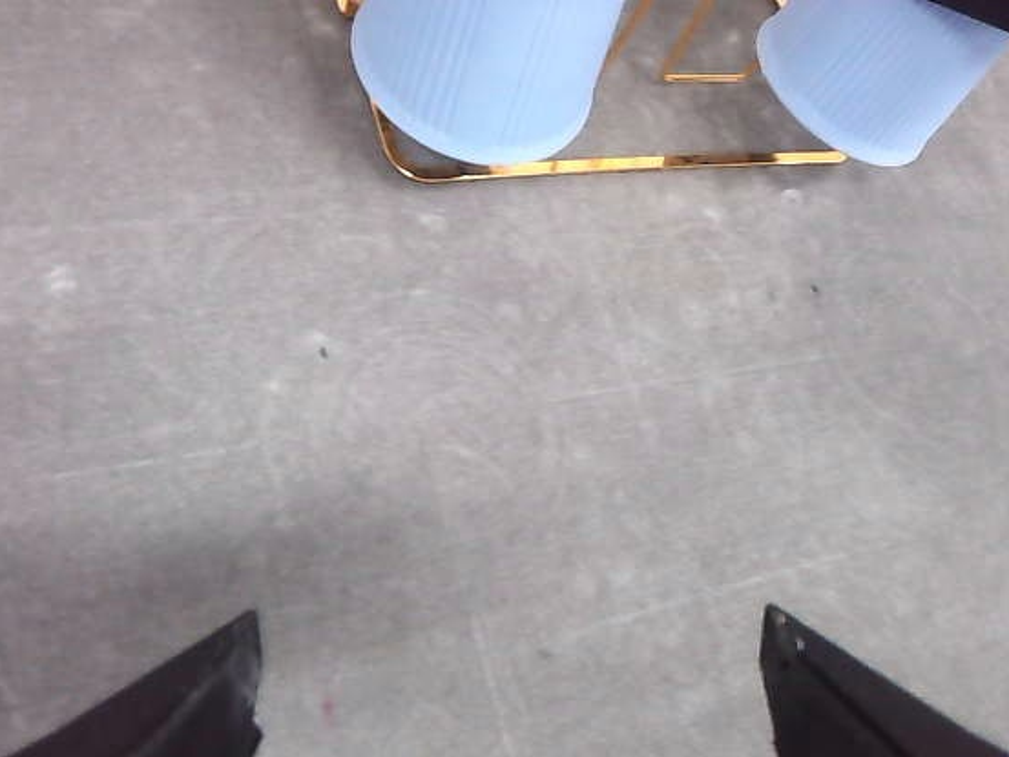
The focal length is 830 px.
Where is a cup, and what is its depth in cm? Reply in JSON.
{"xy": [486, 81], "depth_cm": 25.3}
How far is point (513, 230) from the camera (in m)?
0.327
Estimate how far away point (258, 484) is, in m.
0.259
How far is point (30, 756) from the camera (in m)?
0.085
